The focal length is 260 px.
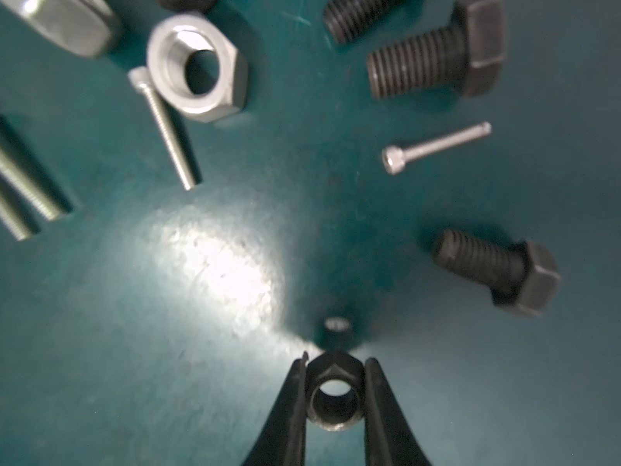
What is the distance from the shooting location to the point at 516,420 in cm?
11.1

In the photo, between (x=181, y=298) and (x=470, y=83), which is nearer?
(x=470, y=83)

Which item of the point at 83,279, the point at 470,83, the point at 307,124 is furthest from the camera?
the point at 83,279

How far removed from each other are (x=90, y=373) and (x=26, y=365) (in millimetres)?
26

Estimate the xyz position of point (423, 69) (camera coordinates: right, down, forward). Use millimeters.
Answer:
(32, -43, 70)

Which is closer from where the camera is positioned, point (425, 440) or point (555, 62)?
point (555, 62)

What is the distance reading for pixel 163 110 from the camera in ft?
0.292

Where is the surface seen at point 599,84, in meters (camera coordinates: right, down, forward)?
(0.096, -0.046, 0.077)

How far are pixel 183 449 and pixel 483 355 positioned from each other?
0.139m

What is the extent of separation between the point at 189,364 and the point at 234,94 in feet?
0.332

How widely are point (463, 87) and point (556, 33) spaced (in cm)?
4.1

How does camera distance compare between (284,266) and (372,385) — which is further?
(284,266)

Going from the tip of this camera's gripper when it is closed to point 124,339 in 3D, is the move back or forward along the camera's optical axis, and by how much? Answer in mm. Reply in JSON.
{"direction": "forward", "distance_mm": 20}

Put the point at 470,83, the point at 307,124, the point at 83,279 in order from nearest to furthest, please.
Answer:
the point at 470,83 → the point at 307,124 → the point at 83,279

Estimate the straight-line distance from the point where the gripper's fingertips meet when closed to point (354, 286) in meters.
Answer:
0.031

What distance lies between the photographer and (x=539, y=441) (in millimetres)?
113

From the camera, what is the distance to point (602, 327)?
0.097 m

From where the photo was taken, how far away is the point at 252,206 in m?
0.098

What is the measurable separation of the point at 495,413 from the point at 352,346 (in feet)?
0.231

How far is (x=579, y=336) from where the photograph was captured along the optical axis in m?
0.099

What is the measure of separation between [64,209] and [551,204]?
0.178m

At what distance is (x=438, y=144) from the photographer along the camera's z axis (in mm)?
83

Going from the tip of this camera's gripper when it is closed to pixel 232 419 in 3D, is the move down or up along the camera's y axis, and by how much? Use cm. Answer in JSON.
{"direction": "down", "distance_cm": 2.9}

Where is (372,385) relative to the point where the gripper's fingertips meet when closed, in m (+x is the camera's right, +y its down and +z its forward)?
(0.012, -0.005, -0.018)

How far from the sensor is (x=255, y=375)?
115 millimetres

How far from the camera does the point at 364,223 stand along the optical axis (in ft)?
0.314

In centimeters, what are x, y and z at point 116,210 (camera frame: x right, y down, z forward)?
(-7.1, -0.8, 10.3)
